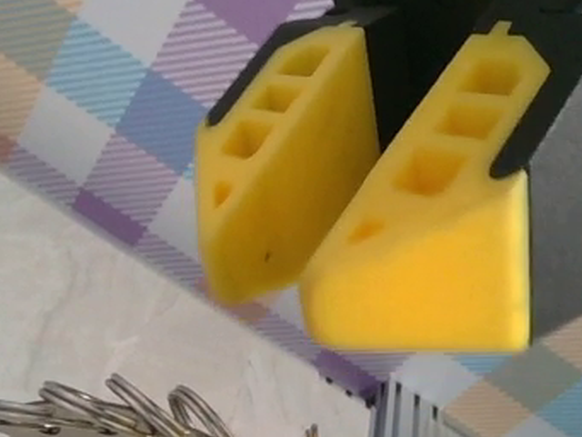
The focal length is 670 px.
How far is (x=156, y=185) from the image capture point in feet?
2.516

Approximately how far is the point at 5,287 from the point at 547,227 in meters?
0.589

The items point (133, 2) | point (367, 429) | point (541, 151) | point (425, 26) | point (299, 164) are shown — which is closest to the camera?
point (541, 151)

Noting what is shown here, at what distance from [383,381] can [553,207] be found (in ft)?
2.519

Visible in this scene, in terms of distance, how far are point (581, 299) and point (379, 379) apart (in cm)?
74.4

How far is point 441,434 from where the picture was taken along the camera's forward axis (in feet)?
2.667

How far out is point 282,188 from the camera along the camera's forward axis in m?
0.133

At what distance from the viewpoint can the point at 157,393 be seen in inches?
24.50

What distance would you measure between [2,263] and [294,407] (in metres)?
0.325

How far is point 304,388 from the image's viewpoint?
739 mm

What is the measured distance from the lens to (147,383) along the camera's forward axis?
624 mm

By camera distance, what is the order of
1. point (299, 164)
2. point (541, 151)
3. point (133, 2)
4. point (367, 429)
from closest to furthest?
point (541, 151), point (299, 164), point (133, 2), point (367, 429)

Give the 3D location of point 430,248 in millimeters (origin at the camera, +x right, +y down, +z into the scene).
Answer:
(21, 5, 101)

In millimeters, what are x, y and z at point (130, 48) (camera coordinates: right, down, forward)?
(-163, -173, 693)

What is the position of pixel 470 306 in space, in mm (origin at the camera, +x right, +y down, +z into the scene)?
(29, 14, 107)

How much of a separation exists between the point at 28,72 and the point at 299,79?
66.1 cm

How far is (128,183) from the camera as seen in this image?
2.533 feet

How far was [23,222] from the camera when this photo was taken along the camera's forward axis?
67.6 cm

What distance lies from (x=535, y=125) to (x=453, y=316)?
3.3cm

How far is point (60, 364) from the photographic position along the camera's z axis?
585 millimetres

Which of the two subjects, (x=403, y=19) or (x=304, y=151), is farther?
(x=403, y=19)

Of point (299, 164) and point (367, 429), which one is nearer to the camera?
point (299, 164)
